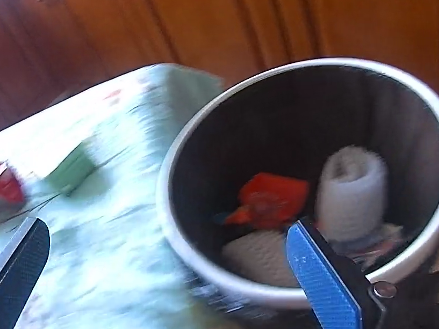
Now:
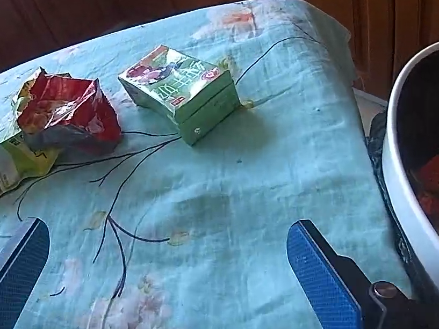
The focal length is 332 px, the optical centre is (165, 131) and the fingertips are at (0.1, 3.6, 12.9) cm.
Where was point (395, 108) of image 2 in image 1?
[180, 148]
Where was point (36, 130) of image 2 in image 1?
out of view
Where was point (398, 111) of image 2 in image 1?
[185, 149]
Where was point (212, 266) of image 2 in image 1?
[67, 270]
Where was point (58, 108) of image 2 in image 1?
out of view
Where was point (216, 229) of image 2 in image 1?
[72, 248]
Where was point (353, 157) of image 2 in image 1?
[153, 190]
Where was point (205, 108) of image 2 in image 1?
[67, 172]
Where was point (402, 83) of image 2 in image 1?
[195, 126]
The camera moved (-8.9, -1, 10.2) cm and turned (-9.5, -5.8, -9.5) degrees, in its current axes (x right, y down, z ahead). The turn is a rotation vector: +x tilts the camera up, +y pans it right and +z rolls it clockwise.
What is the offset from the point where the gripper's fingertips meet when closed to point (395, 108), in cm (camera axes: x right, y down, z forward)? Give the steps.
Same point in image 1: (180, 148)
Lens distortion: too large to triangulate
Estimated depth ≈ 14.4 cm
Right of the camera ≈ 12.2 cm
Down from the camera ≈ -1.2 cm
From the fingertips = (right, down, depth) - fingertips = (12.2, -1.2, 14.4) - (0.1, 3.6, 12.9) = (12.1, -4.8, 1.5) cm
Would the fingertips close on that exact spot? no
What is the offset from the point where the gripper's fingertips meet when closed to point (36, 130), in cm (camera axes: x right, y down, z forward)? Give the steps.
Same point in image 1: out of view, so can't triangulate
Estimated depth ≈ 21.7 cm
Right of the camera ≈ -8.9 cm
Down from the camera ≈ 0.0 cm
From the fingertips = (right, down, depth) - fingertips = (-8.9, 0.0, 21.7) - (0.1, 3.6, 12.9) = (-9.0, -3.6, 8.8) cm
Would the fingertips close on that exact spot? no
